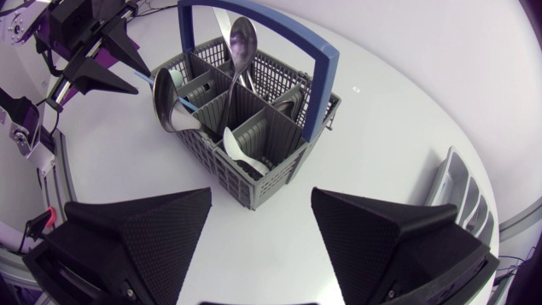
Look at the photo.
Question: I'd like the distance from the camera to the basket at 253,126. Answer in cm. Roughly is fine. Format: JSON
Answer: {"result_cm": 21}

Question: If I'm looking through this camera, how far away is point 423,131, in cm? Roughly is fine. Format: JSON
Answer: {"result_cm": 38}

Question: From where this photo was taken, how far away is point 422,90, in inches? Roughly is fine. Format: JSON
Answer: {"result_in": 19}

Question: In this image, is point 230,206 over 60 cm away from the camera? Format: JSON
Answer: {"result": false}

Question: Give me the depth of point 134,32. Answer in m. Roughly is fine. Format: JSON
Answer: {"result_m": 0.52}

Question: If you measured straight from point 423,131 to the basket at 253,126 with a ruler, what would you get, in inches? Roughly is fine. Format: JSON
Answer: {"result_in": 18}

